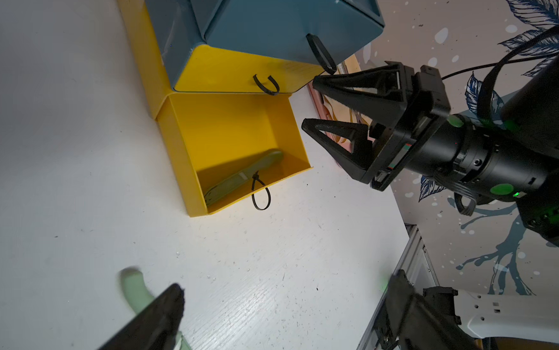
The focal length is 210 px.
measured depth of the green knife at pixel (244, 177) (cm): 31.9
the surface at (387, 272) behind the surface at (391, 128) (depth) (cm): 39.2
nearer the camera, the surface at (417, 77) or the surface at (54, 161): surface at (417, 77)
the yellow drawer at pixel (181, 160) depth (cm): 24.6
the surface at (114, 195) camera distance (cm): 23.2
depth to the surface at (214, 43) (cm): 16.3
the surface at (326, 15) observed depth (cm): 17.5
